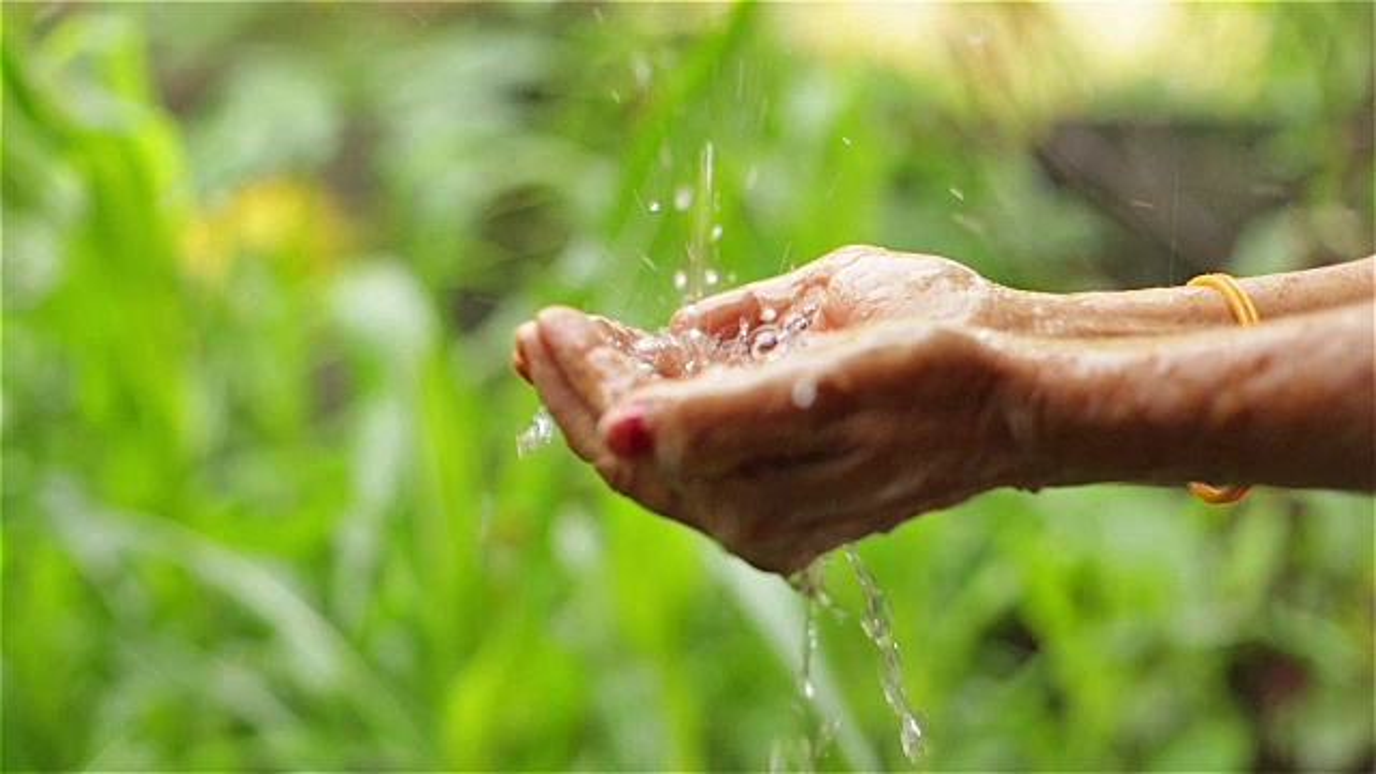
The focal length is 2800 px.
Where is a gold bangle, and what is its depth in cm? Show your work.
Pixel: (1243, 319)
Edges: (1220, 504), (1228, 276)
Size in pixels = sqrt((1228 - 1220)^2 + (504 - 276)^2) = 228 px
True size ≈ 6.7 cm
Distance = focal length * true size / size in pixels = 2800 * 6.7 / 228 = 82.3 cm
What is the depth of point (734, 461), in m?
0.699
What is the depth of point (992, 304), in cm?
79.3
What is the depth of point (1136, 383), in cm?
68.0
